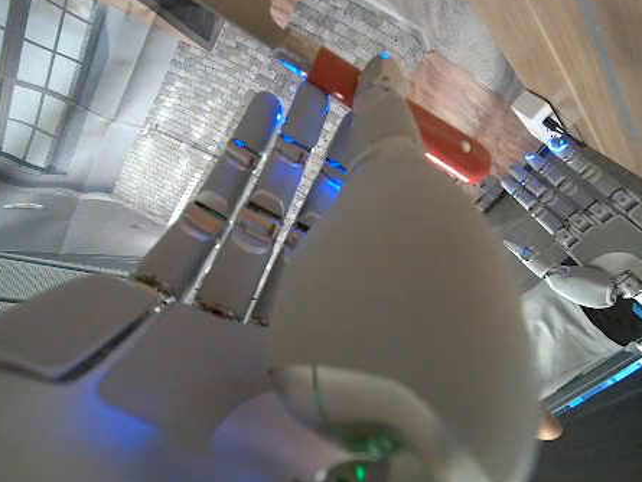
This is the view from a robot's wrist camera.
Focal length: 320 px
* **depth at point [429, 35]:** 63 cm
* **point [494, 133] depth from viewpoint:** 86 cm
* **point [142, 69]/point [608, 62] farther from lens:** Point [142, 69]
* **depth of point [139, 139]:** 58 cm
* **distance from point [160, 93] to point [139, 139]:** 9 cm
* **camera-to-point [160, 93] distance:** 54 cm
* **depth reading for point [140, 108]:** 54 cm
